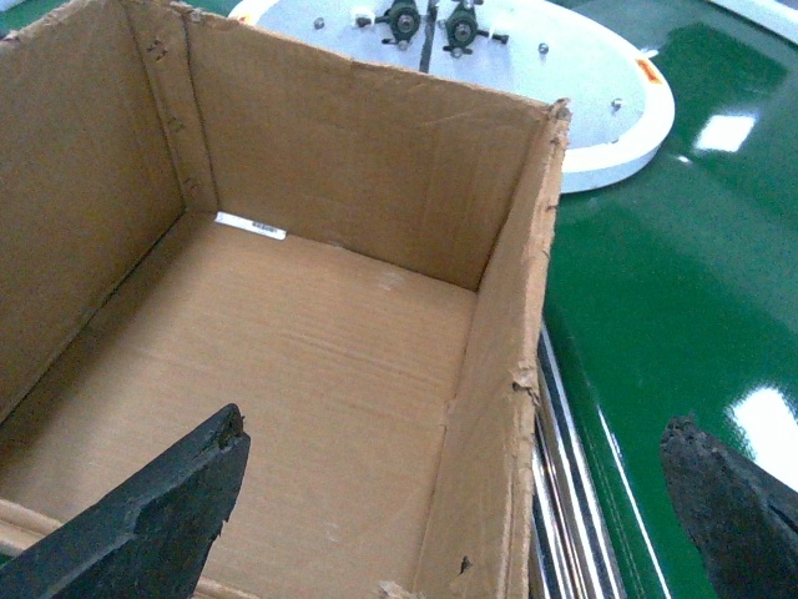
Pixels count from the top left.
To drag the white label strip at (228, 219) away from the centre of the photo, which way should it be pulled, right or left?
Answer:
left
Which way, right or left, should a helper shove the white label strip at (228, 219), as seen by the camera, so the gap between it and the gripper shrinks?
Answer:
right
